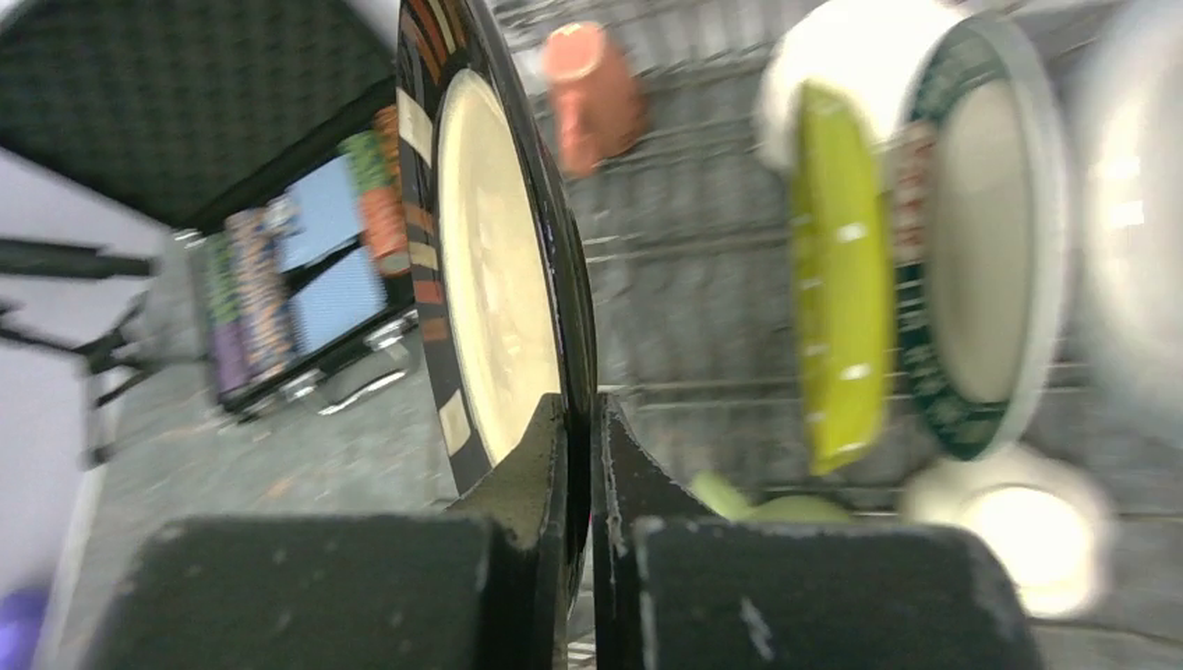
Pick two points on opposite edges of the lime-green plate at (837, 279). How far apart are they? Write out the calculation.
Physical size ≈ 15.9 cm
Edge pixels: (832, 89), (853, 460)
Apparent size = sqrt((853 - 832)^2 + (460 - 89)^2) = 372 px
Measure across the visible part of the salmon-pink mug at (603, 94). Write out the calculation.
Physical size ≈ 7.0 cm
Edge pixels: (549, 105), (640, 88)
Apparent size = sqrt((640 - 549)^2 + (105 - 88)^2) = 93 px
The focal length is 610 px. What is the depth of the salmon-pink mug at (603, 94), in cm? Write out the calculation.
Depth = focal length * physical size / apparent size = 610 * 7.0 / 93 = 45.9 cm
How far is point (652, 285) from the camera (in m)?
0.454
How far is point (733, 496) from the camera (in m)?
0.377
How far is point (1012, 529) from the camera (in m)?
0.295
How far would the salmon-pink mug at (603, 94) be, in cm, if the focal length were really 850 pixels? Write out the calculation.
Depth = focal length * physical size / apparent size = 850 * 7.0 / 93 = 64.0 cm
